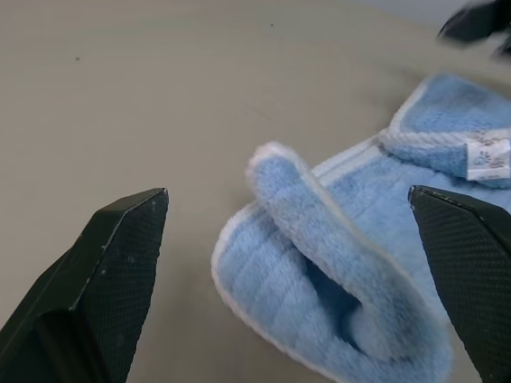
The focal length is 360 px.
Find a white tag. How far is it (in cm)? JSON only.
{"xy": [488, 154], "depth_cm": 22.0}
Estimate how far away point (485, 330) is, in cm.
7.0
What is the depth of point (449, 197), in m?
0.087
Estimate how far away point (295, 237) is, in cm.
13.4
